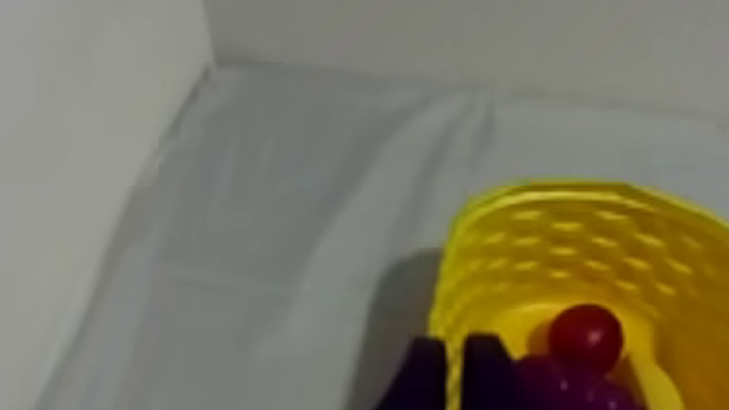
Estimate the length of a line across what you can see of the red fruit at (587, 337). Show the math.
Actual span ≈ 4.9 cm
Opposite edges: (550, 325), (622, 349)
Apparent span = √((622 - 550)² + (349 - 325)²) = 76 px
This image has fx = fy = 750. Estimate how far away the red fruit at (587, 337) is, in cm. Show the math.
Distance from the camera = focal length · actual span / apparent span = 750 · 4.9 / 76 = 48.4 cm
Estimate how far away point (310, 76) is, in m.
0.685
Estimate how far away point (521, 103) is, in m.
0.656
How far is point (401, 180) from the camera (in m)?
0.598
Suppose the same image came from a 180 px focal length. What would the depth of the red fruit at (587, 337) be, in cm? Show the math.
Distance from the camera = focal length · actual span / apparent span = 180 · 4.9 / 76 = 11.6 cm
